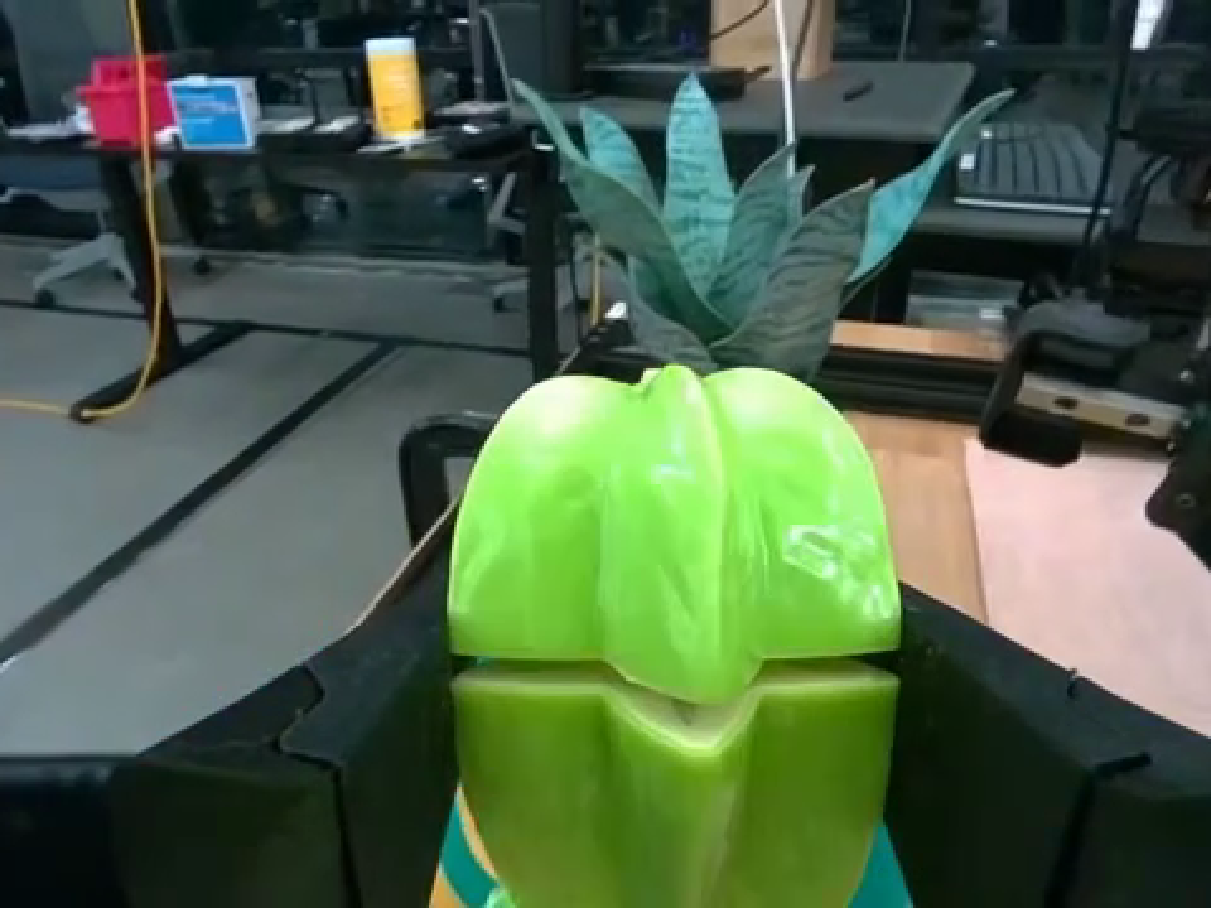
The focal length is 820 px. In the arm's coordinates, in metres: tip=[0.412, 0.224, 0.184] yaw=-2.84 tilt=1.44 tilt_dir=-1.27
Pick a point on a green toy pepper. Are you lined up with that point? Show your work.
Green toy pepper: pixel (669, 593)
Where the gripper would land, going straight down: (663, 604)
Error right in the image ~ -0.002 m
Error up in the image ~ -0.022 m
Image right, in the arm's axes = (cos(yaw), sin(yaw)) = (cos(-2.84), sin(-2.84)) = (-0.955, -0.297)
Image up, in the arm's axes = (-sin(yaw), cos(yaw)) = (0.297, -0.955)
Move = error right * image right + error up * image up = -0.002 * (-0.955, -0.297) + (-0.022) * (0.297, -0.955) = (-0.005, 0.022) m
Goal = tip + move = (0.412, 0.224) + (-0.005, 0.022) = (0.407, 0.246) m
Distance to move = sqrt((-0.005)**2 + 0.022**2) = 0.023 m
Lined up (within 0.02 m)? 0.023 >= 0.02, so no
